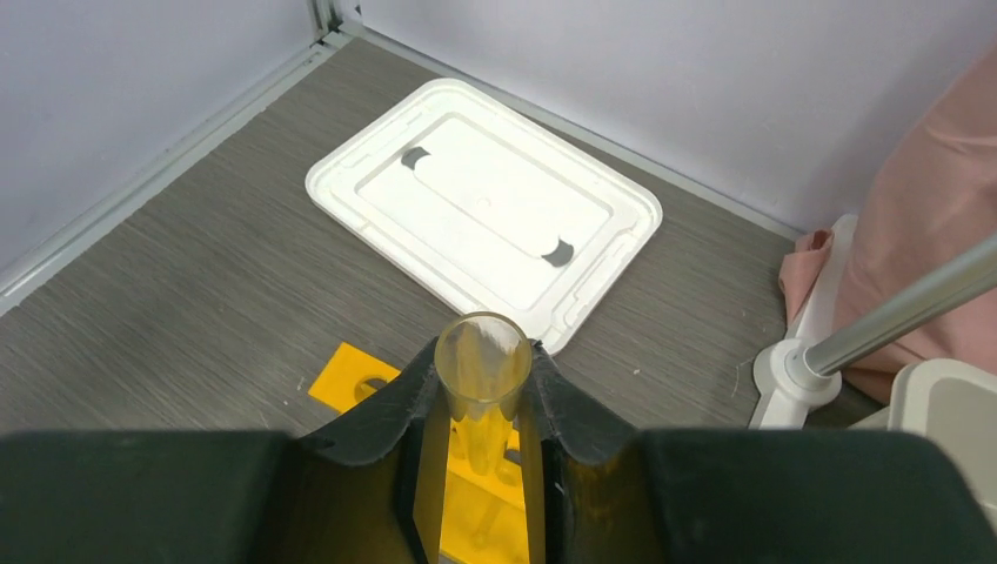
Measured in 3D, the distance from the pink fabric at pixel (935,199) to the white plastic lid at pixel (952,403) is 122 millimeters.
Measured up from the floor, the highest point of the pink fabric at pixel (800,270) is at 46 millimeters.
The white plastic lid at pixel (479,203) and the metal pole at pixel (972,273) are 357 millimeters apart.
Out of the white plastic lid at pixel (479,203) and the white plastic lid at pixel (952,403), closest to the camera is the white plastic lid at pixel (952,403).
